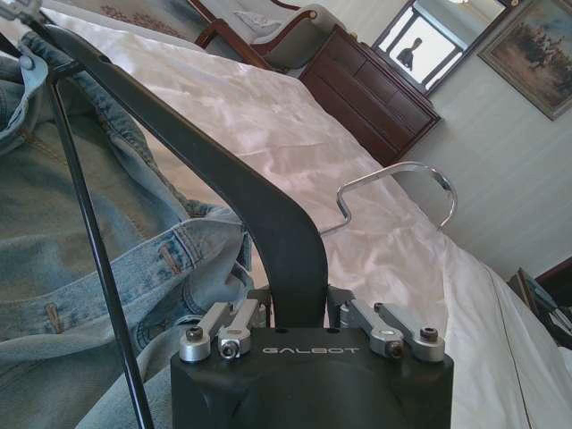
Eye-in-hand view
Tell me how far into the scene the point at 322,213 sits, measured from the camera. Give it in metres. 0.83 m.
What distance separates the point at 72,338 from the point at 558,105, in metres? Close to 3.59 m.
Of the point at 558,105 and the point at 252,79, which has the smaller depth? The point at 252,79, by the look of it.
